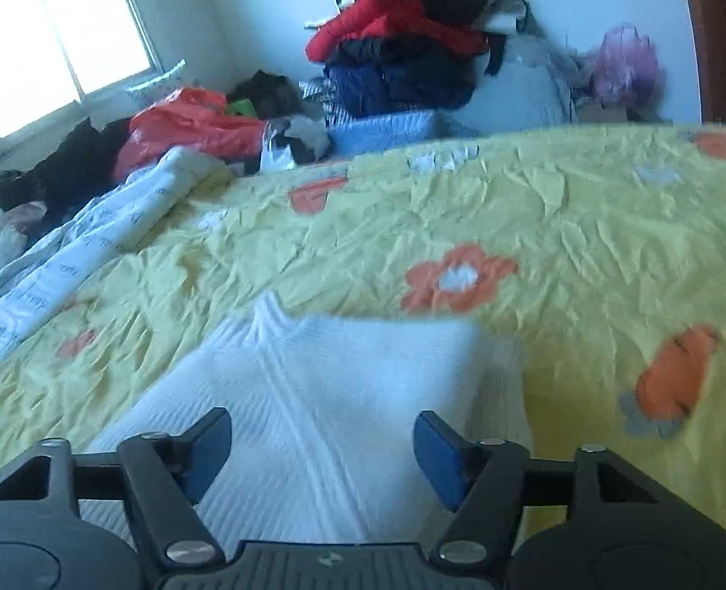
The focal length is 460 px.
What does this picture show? A robot gripper's view of a white ribbed garment lying on a bed with a floral cover, with piles of clothes and bags behind it.
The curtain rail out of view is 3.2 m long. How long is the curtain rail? 3.2 m
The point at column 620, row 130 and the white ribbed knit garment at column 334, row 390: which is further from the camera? Between the point at column 620, row 130 and the white ribbed knit garment at column 334, row 390, the more distant from the lens is the point at column 620, row 130.
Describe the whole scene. A white ribbed garment lies on a wrinkled, flower-patterned bed cover, with two dark gripper fingers at the bottom of the view. Beyond the bed are heaps of clothes, bags and bedding against pale walls. Bright light comes through a window at the upper left.
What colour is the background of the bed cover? Yellow-green
